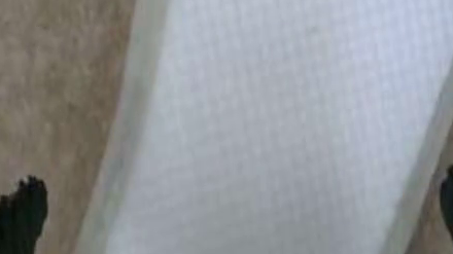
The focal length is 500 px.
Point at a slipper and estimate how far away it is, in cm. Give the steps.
Location: (289, 169)
Endpoints: (111, 132), (423, 201)
Size in pixels = sqrt((423 - 111)**2 + (201 - 132)**2) = 320 px
Physical size ~ 9.2 cm
Depth = focal length * physical size / size in pixels = 500 * 9.2 / 320 = 14.4 cm
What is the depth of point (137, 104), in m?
0.145
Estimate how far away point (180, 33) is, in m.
0.143
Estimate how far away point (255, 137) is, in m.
0.140
